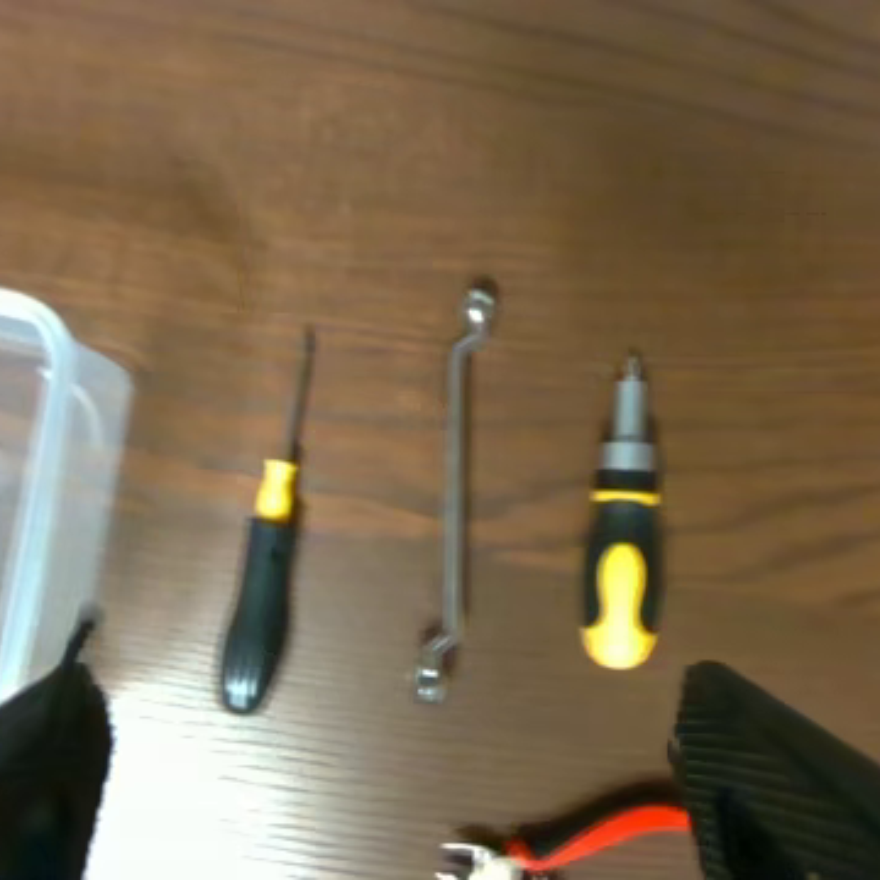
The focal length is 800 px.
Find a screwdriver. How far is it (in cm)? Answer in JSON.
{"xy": [624, 561], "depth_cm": 29.6}
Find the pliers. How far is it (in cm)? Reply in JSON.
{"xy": [641, 810], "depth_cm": 31.4}
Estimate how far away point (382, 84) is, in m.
0.33
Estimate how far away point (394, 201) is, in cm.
32.9
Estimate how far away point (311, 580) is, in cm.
32.5
